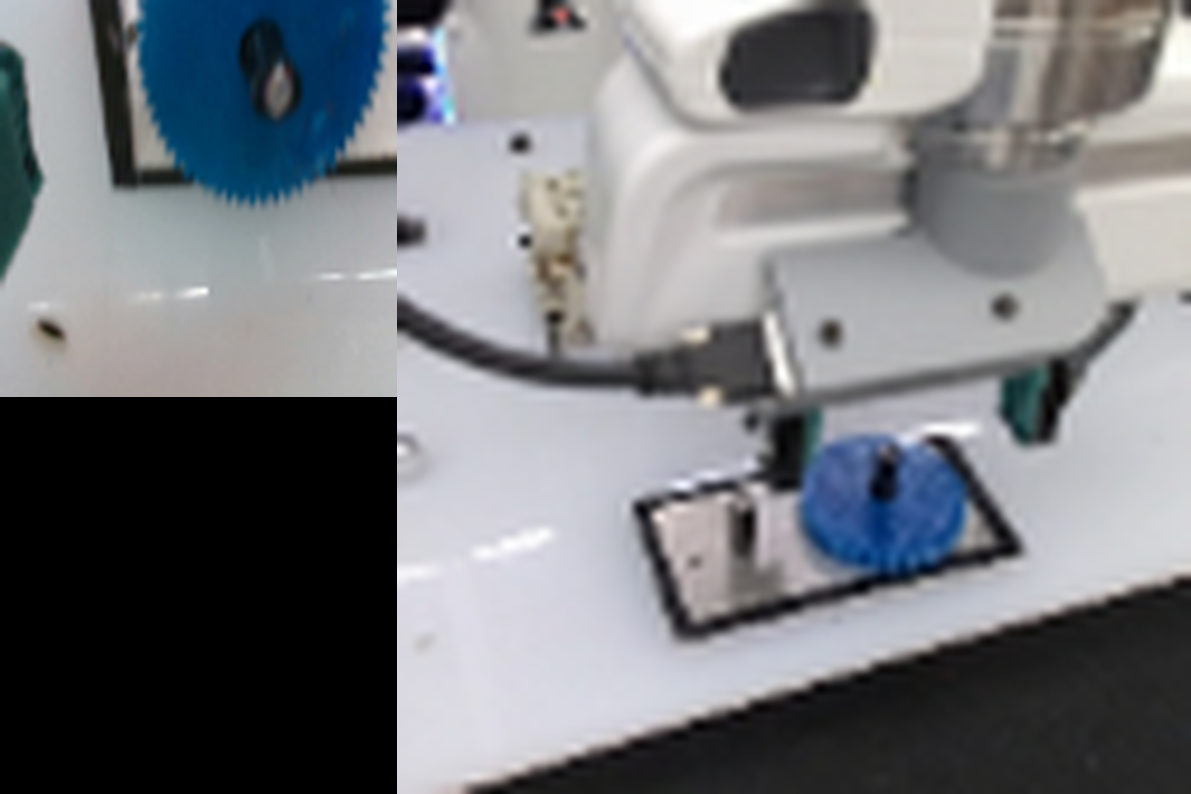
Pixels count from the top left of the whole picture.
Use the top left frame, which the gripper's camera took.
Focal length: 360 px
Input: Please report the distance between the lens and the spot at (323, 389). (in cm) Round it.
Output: 36
